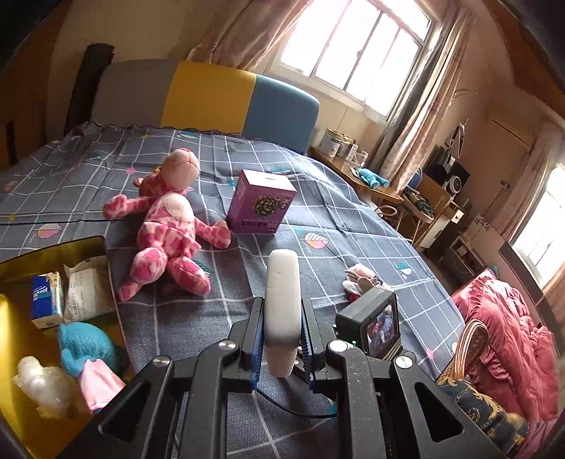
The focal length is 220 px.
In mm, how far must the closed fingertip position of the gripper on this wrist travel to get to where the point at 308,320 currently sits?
37

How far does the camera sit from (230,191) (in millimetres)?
570

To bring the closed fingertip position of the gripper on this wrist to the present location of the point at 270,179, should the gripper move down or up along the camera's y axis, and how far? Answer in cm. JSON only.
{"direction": "up", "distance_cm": 16.2}

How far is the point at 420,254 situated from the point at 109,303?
258.8cm

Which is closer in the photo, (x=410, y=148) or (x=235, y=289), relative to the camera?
(x=235, y=289)

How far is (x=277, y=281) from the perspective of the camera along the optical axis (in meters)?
0.110

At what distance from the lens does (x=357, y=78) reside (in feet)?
3.802

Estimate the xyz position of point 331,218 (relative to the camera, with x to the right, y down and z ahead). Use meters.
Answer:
(0.152, -0.083, 0.637)

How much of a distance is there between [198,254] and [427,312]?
58.0cm

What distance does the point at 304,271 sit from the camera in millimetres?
431

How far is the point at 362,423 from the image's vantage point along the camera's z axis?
0.040 meters

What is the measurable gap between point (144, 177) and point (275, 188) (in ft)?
1.177

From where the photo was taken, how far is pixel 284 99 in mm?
869

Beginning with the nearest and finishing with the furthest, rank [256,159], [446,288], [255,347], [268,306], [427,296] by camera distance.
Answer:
[255,347]
[268,306]
[427,296]
[256,159]
[446,288]

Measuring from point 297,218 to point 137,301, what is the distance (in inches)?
17.02

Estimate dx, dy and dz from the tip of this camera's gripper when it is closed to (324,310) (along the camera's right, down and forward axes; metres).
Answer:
(0.077, 0.079, 0.235)

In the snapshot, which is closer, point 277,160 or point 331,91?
point 277,160

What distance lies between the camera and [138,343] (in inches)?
8.11

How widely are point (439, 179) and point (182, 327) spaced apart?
274.6 centimetres

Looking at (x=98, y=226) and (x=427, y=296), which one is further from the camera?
(x=427, y=296)

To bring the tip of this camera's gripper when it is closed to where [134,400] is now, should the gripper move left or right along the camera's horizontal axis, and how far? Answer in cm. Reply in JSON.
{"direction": "left", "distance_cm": 4.7}

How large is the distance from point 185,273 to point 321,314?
0.230m

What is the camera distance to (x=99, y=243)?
0.232 meters

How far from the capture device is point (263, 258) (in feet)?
1.361

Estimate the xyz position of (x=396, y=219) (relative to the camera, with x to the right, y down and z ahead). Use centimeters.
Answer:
(107.6, -25.1, 180.1)

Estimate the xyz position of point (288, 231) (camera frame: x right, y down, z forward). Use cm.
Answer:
(1.8, -3.5, 50.7)

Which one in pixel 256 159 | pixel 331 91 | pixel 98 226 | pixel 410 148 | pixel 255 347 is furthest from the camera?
pixel 410 148
